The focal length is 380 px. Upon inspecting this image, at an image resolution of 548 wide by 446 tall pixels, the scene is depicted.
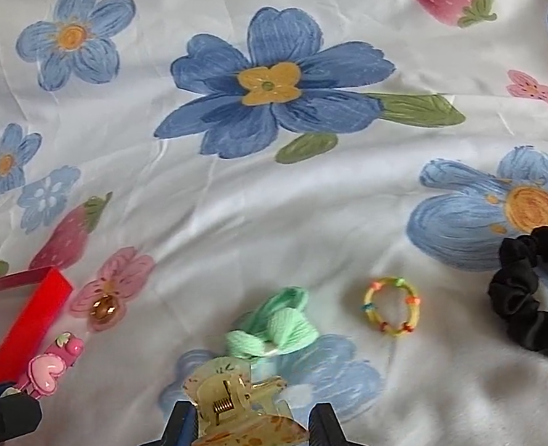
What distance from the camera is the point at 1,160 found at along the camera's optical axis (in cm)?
50.9

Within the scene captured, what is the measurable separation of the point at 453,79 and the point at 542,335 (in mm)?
326

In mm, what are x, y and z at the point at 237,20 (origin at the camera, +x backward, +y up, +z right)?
(-454, 273, -43)

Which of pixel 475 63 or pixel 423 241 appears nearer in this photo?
pixel 423 241

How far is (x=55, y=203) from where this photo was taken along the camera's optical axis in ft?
1.425

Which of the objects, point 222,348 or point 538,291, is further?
point 222,348

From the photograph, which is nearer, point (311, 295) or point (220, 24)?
point (311, 295)

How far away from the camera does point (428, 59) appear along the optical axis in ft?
1.306

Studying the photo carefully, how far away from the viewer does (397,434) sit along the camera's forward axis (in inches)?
5.31

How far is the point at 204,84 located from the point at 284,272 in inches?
13.46

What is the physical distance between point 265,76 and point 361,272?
327 millimetres

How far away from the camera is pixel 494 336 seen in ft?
0.493

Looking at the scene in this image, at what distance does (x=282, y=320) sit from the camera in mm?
174

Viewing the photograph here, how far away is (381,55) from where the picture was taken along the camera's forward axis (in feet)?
1.367

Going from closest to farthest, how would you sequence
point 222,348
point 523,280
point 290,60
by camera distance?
point 523,280, point 222,348, point 290,60

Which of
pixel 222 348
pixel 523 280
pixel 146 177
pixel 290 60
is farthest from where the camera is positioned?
pixel 290 60

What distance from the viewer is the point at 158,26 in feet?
1.491

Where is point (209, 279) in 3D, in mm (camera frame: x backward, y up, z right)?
(-235, -35, -41)

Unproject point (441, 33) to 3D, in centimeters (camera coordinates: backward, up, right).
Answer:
(-41.7, 25.8, 21.3)

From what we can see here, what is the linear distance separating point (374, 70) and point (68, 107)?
0.418 metres

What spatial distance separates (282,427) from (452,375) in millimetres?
88

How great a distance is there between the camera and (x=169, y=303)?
0.231 metres

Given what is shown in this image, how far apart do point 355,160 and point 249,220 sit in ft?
0.322
